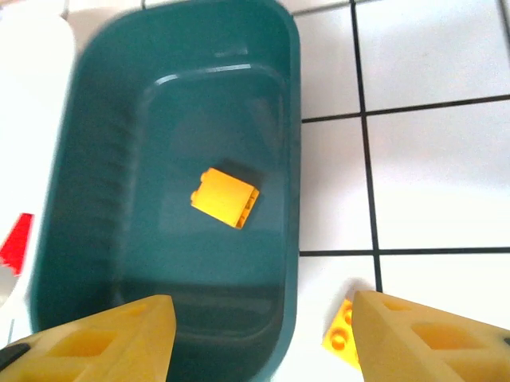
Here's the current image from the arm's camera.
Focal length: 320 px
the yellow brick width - 4.1 cm
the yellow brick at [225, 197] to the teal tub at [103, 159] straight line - 10.4 cm
